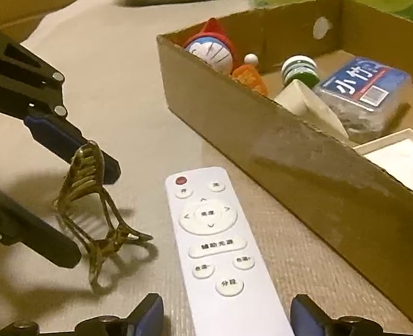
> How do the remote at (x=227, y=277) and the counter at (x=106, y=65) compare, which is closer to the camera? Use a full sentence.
Of the remote at (x=227, y=277) and the counter at (x=106, y=65), the one in front from the camera's view is the remote.
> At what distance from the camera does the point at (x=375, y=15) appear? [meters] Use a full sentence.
From the lens, the point at (x=375, y=15) is about 0.321 m away.
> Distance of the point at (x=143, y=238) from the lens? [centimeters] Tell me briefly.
The point at (x=143, y=238) sits 19.2 cm from the camera.
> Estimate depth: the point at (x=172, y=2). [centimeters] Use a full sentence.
From the viewpoint of this photo, the point at (x=172, y=2) is 57.9 cm away.
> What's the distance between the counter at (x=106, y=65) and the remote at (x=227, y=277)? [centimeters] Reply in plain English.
Straight-line distance, the counter at (x=106, y=65) to the remote at (x=227, y=277): 30.9 cm.
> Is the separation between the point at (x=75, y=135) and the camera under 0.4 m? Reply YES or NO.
YES
